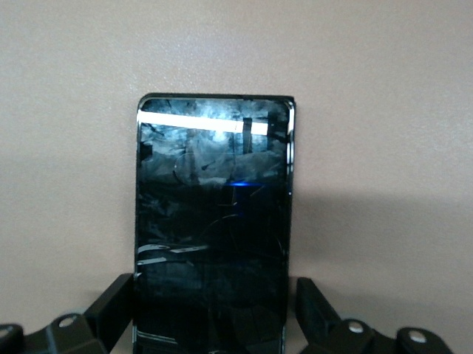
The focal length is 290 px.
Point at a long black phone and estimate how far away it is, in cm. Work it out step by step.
Location: (214, 222)
Edge pixels: (135, 223), (290, 226)
Size in the image = √((290 - 135)² + (226 - 223)²) = 155 px
True size ≈ 7.1 cm
Depth = focal length × true size / size in the image = 290 × 7.1 / 155 = 13.3 cm
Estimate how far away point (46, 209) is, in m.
0.145
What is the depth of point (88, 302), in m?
0.147
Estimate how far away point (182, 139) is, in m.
0.129
